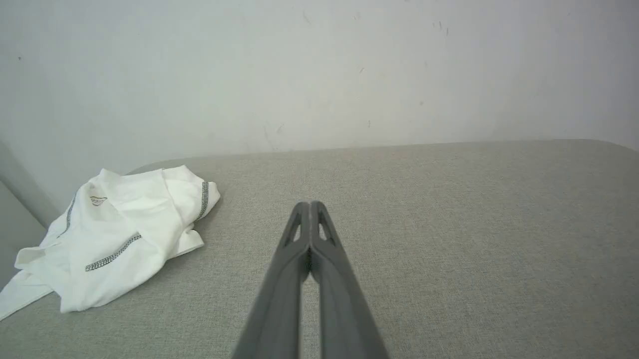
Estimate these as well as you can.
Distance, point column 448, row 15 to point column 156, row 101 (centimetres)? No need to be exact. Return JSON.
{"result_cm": 69}
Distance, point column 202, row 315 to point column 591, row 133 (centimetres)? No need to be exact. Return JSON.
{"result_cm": 105}
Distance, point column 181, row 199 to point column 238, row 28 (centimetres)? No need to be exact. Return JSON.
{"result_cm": 39}
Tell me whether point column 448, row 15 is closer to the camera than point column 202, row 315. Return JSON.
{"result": false}
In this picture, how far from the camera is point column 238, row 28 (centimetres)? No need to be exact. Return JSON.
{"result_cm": 52}
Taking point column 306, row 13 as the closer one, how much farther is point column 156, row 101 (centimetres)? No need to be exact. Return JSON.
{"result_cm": 9}
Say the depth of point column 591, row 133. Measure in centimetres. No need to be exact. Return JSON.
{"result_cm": 69}
